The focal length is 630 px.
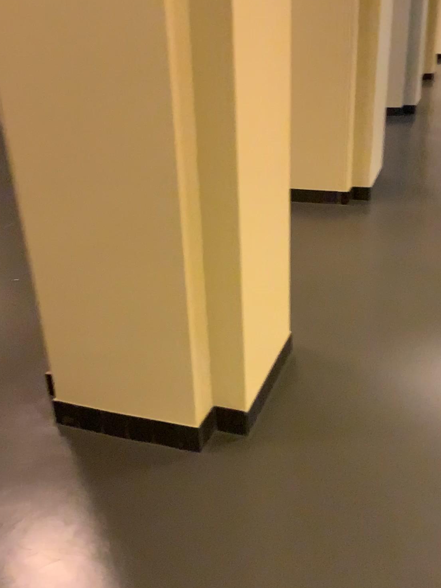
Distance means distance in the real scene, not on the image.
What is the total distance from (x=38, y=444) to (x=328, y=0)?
10.3ft

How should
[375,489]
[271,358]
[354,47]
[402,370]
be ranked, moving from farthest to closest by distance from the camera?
[354,47]
[402,370]
[271,358]
[375,489]

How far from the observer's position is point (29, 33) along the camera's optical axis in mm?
1695

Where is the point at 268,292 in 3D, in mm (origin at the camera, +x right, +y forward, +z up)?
(164, 2176, 4)

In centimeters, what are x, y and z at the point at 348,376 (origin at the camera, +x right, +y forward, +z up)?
(49, 244, -32)

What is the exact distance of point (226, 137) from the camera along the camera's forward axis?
1715mm

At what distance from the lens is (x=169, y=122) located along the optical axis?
164cm

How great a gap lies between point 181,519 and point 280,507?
0.29 metres

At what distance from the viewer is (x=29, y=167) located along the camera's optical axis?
1877 mm

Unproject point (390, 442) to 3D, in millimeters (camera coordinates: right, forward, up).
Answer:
(555, 2083, -483)

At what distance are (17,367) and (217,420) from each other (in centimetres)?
96

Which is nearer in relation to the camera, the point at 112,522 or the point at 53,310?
the point at 112,522

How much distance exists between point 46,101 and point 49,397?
111 centimetres

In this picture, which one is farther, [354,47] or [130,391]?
[354,47]

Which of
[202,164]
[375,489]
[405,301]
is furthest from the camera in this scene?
[405,301]

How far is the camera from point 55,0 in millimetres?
1616

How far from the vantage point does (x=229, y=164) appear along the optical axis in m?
1.75

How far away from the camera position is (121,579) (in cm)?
165

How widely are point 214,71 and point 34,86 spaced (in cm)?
52

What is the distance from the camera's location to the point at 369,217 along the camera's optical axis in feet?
13.4

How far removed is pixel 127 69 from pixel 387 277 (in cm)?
201

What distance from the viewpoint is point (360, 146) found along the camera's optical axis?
4229 mm

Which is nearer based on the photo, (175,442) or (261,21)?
(261,21)
